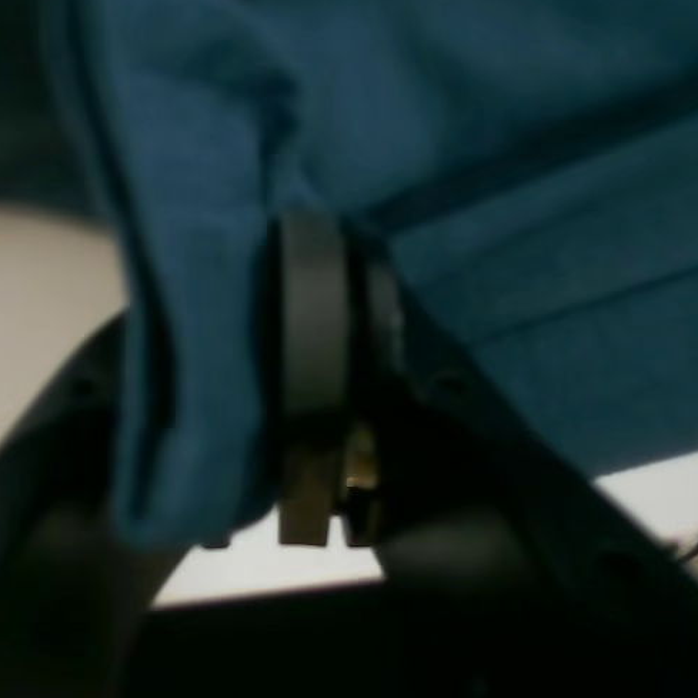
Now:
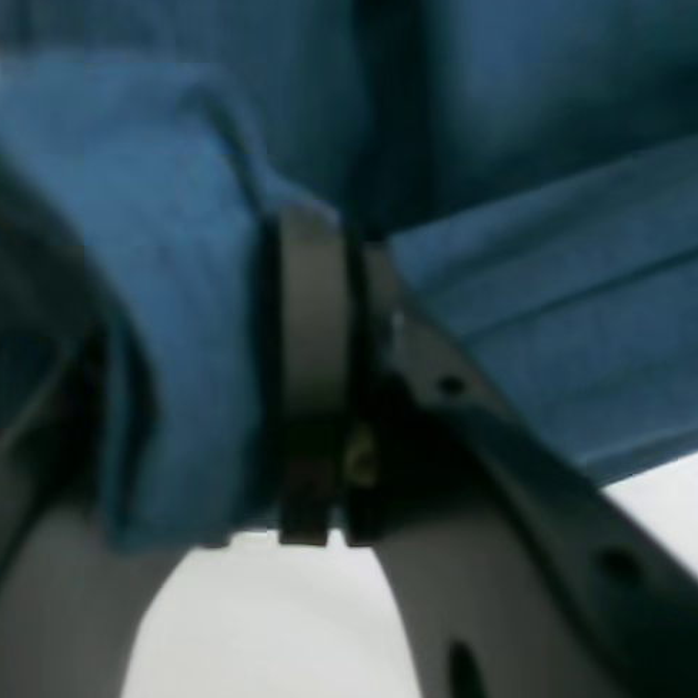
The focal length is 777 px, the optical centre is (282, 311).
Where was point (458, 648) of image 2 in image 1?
on the gripper
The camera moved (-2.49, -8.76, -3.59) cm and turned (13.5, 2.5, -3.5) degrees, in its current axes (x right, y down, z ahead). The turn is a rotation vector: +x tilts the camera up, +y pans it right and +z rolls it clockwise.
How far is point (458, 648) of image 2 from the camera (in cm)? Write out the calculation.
Match in image 1: it moves with the camera, so can't triangulate
Depth ~ 8.1 cm
